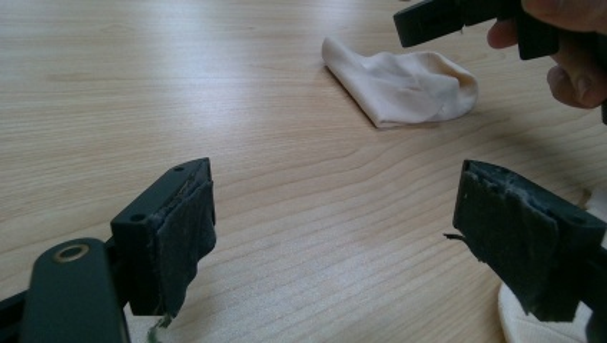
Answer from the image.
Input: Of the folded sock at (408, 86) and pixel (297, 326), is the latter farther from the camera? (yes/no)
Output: no
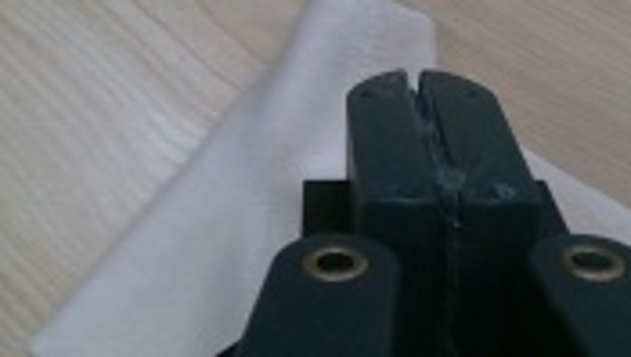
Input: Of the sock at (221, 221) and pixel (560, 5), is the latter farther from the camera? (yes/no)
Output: yes
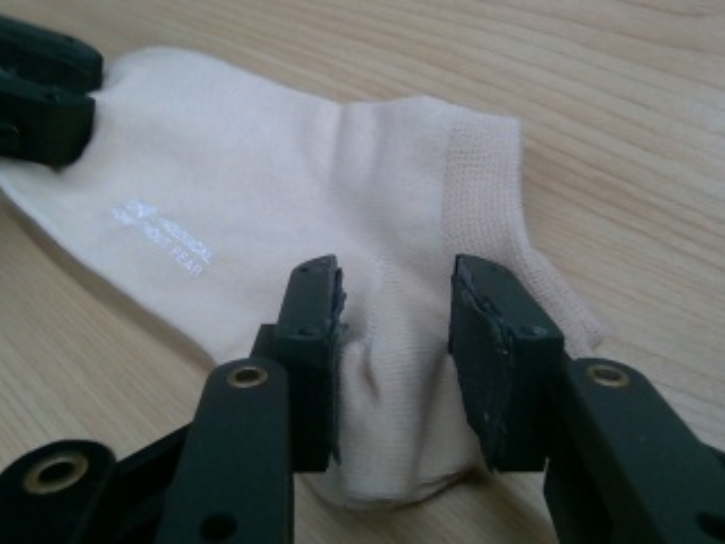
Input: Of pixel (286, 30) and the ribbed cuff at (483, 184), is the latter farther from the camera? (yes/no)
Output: no
